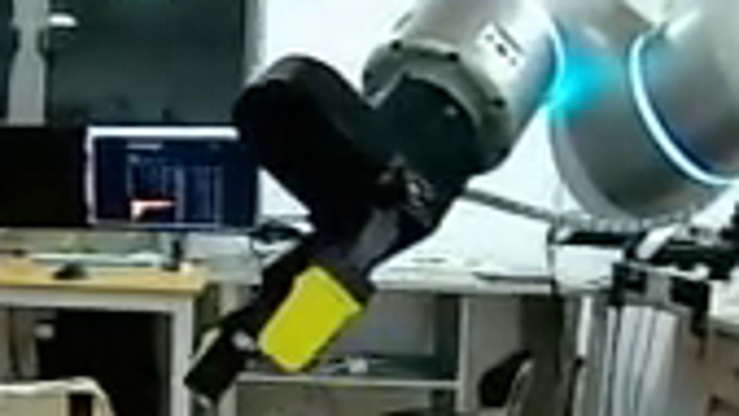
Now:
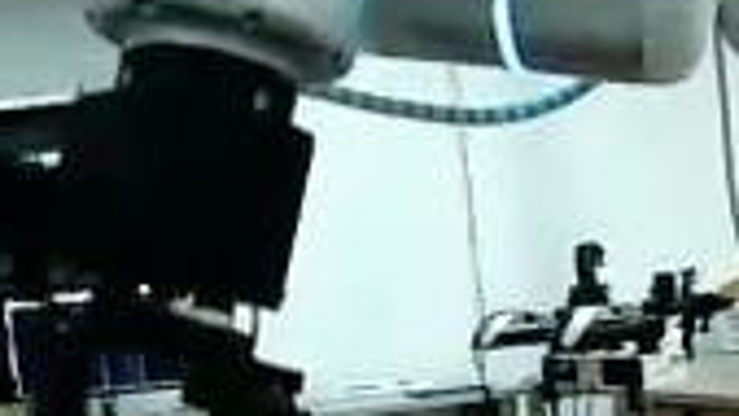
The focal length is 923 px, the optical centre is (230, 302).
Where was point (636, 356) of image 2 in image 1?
[706, 281]
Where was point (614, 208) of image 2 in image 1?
hidden
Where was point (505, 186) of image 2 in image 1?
hidden
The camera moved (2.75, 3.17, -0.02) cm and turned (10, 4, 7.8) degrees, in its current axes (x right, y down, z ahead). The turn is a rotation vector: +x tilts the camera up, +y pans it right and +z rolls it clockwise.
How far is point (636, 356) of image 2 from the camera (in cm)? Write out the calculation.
Same point in image 1: (706, 281)
Lens distortion: too large to triangulate
Estimated depth: about 204.6 cm
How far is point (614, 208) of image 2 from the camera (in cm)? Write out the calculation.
Same point in image 1: hidden, so can't triangulate
Estimated depth: about 310.0 cm
